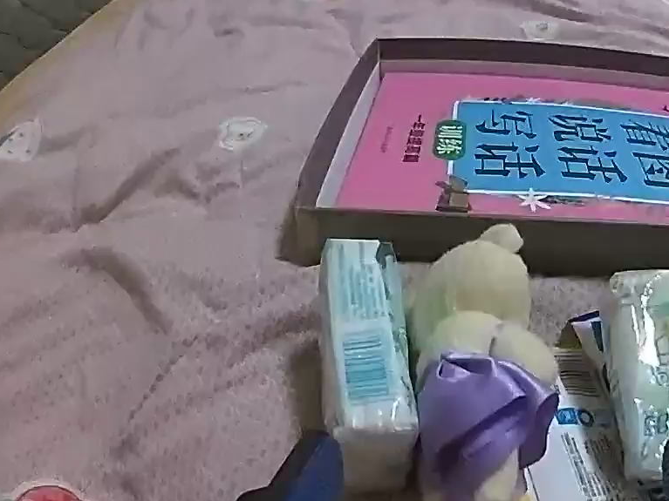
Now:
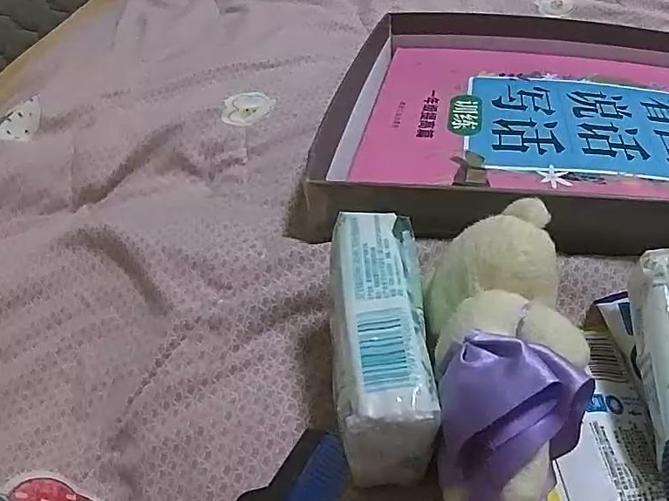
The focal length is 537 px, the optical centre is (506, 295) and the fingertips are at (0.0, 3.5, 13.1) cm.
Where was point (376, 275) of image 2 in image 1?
[360, 298]
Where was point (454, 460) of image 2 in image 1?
[432, 467]
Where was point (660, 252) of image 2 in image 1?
[628, 274]
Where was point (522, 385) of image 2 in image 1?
[492, 398]
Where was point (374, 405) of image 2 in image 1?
[358, 417]
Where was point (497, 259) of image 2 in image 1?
[473, 282]
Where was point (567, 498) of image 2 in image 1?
out of view
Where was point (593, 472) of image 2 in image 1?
[563, 480]
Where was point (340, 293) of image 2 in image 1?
[328, 313]
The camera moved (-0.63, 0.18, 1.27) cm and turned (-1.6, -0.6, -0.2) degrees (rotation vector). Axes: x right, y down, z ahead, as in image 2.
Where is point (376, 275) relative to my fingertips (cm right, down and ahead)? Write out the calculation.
Same point in image 1: (360, 298)
Lens distortion: small
With the camera's turn undone = (360, 298) rotated by (1.6, 0.6, 0.2) degrees = (366, 283)
Shift in x = 366 - 376 = -10 px
Pixels from centre = 366 - 506 = -140 px
Depth = (focal length * move right - pixels from centre * move ahead) / shift = (537 * (-0.63) - (-140) * 1.27) / (-10) = (-338.31 - (-177.8)) / (-10) = -160.51 / (-10) = 16.1 cm
Right of the camera = (x - centre x) * depth / focal length = (376 - 506) * 16.1 / 537 = -3.9 cm
Down from the camera = (y - centre y) * depth / focal length = (275 - 295) * 16.1 / 537 = -0.6 cm
From the fingertips = (right, down, depth) - fingertips = (-3.9, -0.6, 16.1) - (0.0, 3.5, 13.1) = (-3.9, -4.1, 3.0) cm
Would closing now pinch that exact spot? no
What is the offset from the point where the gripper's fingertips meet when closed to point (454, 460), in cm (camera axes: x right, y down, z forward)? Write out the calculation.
Same point in image 1: (432, 467)
Lens distortion: too large to triangulate
Depth ~ 13.4 cm
Right of the camera ~ -1.3 cm
Down from the camera ~ 4.3 cm
From the fingertips = (right, down, depth) - fingertips = (-1.3, 4.3, 13.4) - (0.0, 3.5, 13.1) = (-1.3, 0.8, 0.3) cm
Would closing now pinch that exact spot? yes
